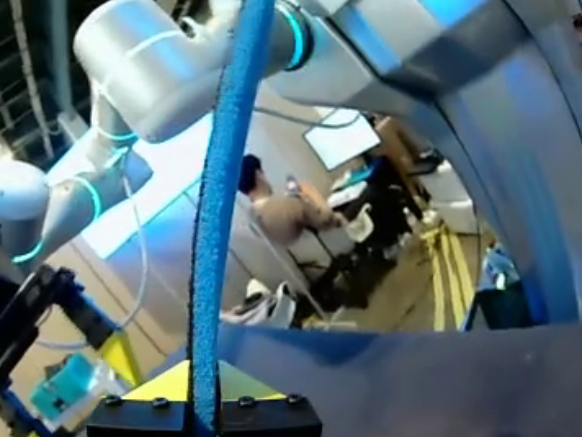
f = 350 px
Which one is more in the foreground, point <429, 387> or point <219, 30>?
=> Point <429, 387>
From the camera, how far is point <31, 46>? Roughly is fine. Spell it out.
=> Three thousand six hundred forty-six millimetres
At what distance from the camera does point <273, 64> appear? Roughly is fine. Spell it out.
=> Four hundred seventy-eight millimetres
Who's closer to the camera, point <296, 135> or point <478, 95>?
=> Point <478, 95>
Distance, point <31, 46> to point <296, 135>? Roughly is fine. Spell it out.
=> Four thousand three hundred seventy-two millimetres
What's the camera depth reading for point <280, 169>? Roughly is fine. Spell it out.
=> Two thousand five hundred forty-eight millimetres
